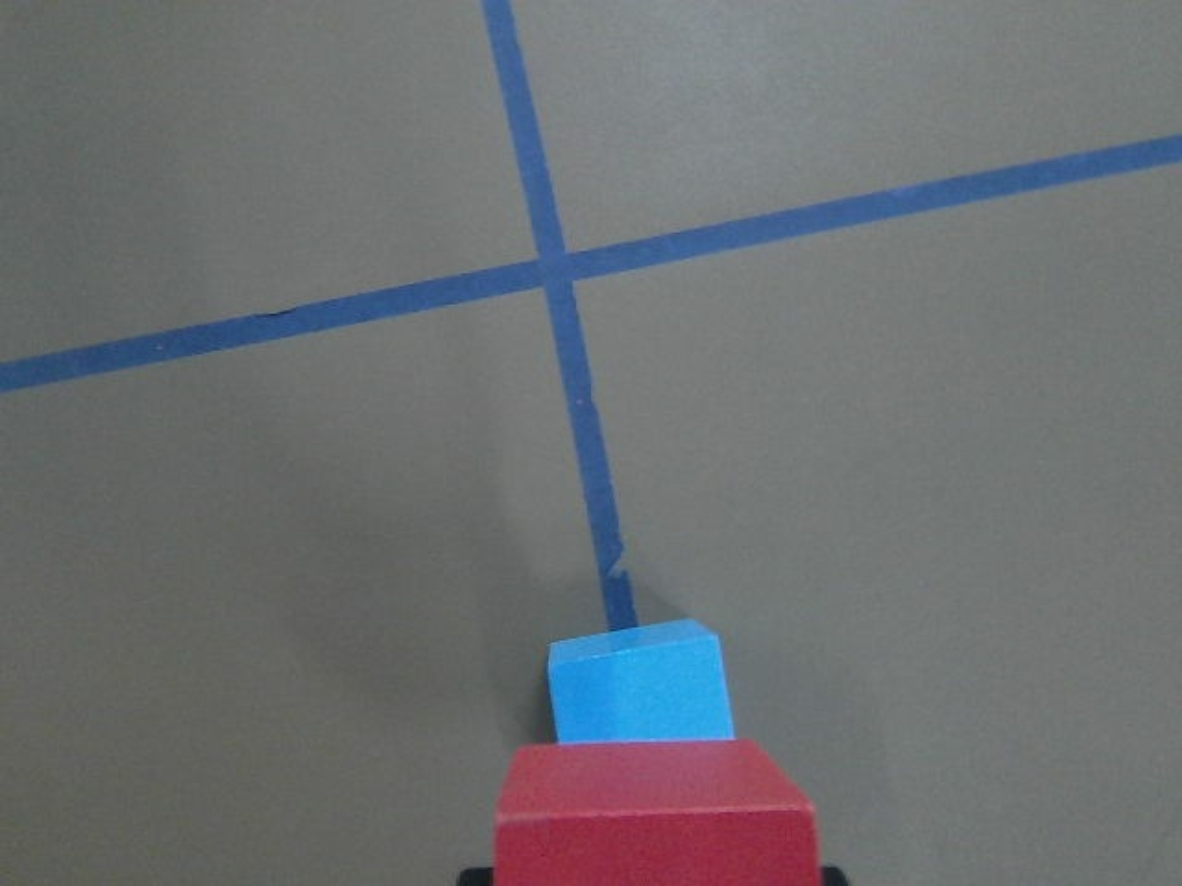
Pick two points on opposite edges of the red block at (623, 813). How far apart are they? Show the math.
True size ≈ 5.2 cm
Opposite edges: (497, 813), (813, 813)
Apparent size = 813 - 497 = 316 px
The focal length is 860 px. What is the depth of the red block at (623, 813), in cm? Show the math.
Distance from the camera = focal length × true size / apparent size = 860 × 5.2 / 316 = 14.2 cm
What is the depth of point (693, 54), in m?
0.306
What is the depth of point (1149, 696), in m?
0.290
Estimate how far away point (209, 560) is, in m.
0.287
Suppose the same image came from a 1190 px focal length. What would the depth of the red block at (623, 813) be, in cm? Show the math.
Distance from the camera = focal length × true size / apparent size = 1190 × 5.2 / 316 = 19.6 cm
